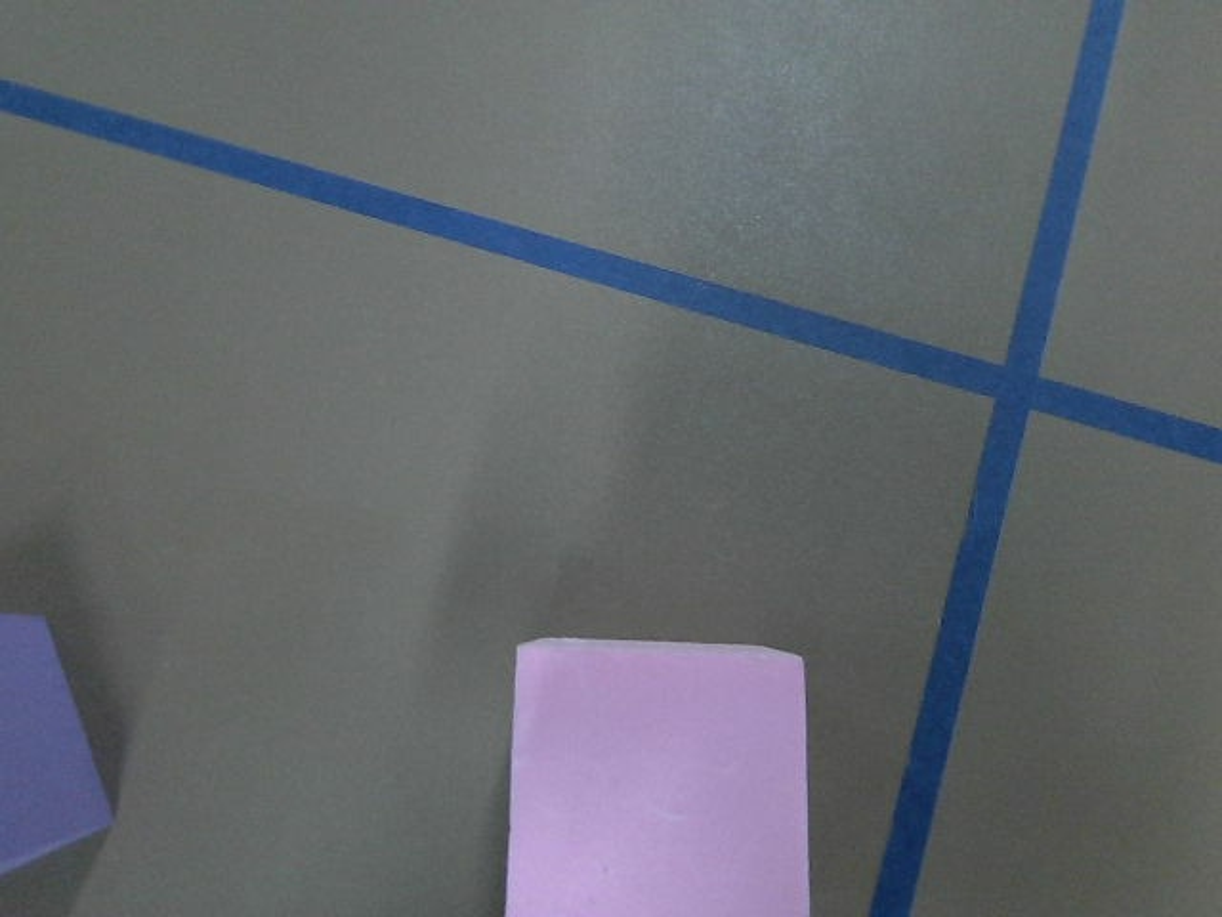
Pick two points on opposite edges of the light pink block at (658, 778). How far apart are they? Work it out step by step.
True size ~ 5.0 cm
Edges: (512, 778), (804, 778)
Size in pixels = 804 - 512 = 292 px
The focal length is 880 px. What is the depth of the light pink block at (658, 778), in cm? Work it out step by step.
Distance = focal length * true size / size in pixels = 880 * 5.0 / 292 = 15.1 cm
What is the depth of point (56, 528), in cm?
22.2
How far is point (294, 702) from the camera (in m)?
0.21
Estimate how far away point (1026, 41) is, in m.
0.24
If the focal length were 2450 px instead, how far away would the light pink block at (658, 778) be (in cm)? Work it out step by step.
Distance = focal length * true size / size in pixels = 2450 * 5.0 / 292 = 42.0 cm
